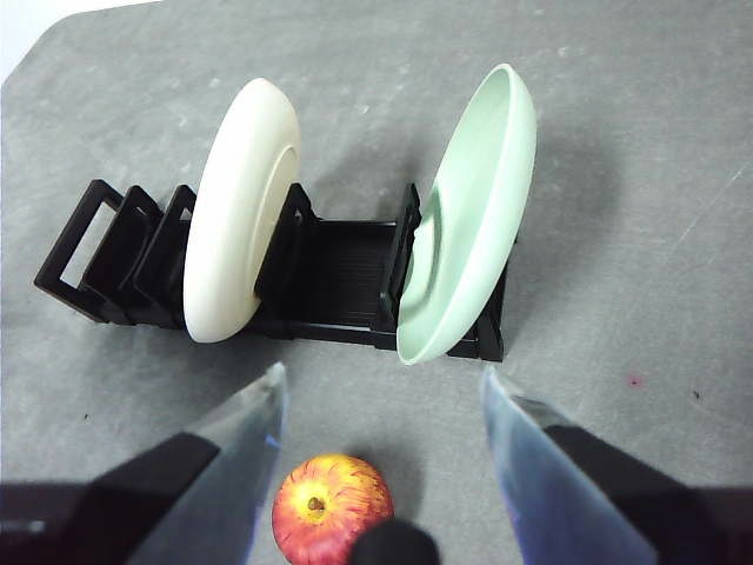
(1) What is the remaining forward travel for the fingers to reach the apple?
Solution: That'd be 13.1 cm.
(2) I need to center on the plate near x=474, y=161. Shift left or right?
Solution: I'm going with right.
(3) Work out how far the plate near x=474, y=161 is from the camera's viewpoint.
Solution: The plate near x=474, y=161 sits about 39.4 cm away.
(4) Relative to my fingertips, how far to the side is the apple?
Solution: Roughly 3.0 cm left.
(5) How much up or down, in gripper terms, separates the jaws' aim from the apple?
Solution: Around 16.0 cm down, I think.
